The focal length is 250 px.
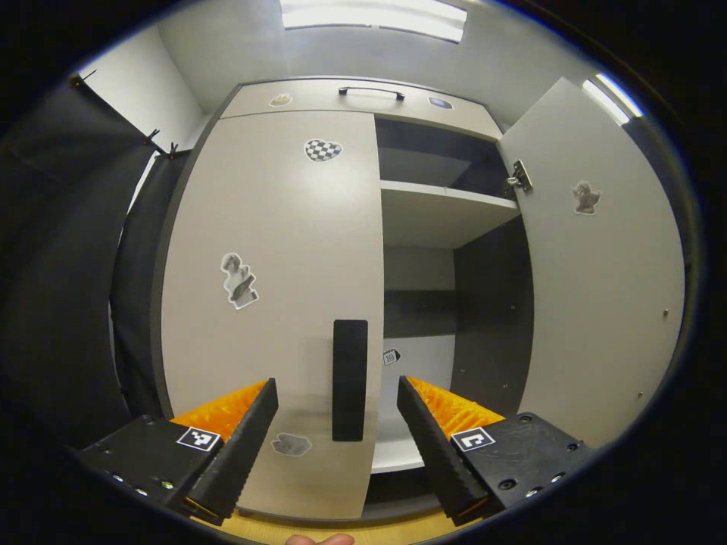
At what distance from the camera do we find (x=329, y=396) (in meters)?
0.214

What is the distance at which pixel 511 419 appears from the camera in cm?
7.0

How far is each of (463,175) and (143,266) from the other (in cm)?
97.5

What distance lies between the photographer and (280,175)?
25.2 centimetres

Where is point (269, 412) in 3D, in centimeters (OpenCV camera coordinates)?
(-5.6, 9.7, 11.6)

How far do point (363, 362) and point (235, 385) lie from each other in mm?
140

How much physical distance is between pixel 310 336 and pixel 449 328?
1.459 feet

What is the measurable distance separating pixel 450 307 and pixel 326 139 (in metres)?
0.499

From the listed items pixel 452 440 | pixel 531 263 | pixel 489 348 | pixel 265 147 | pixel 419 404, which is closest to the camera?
pixel 452 440

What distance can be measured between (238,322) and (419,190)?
269 millimetres

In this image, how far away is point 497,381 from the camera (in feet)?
1.210

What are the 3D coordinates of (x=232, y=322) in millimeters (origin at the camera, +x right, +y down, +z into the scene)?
(-132, 57, 214)

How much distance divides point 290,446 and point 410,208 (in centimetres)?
38.2

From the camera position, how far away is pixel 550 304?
0.866ft

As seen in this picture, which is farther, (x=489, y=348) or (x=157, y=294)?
(x=489, y=348)

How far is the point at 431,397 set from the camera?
0.368ft

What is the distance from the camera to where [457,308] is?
562mm

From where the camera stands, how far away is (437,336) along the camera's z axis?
0.561 metres

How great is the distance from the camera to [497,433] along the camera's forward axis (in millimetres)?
63

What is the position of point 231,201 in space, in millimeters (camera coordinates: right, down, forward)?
(-149, -93, 236)

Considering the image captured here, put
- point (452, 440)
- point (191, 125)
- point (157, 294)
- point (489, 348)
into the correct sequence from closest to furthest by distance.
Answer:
point (452, 440) → point (157, 294) → point (489, 348) → point (191, 125)

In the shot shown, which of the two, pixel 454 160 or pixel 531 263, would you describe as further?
pixel 454 160

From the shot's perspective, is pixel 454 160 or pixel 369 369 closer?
pixel 369 369
